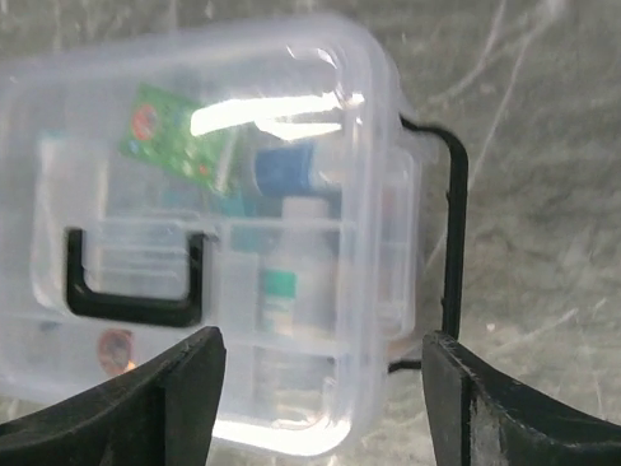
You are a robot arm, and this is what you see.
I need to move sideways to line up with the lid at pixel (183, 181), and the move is 6.4 cm left.
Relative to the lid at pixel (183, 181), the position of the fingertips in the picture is lower.
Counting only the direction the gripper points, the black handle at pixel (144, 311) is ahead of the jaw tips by 4.1 cm.
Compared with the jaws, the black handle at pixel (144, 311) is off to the left.
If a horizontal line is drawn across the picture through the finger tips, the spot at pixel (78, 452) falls below it.
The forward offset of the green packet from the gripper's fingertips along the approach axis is 10.3 cm.
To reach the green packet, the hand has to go left.
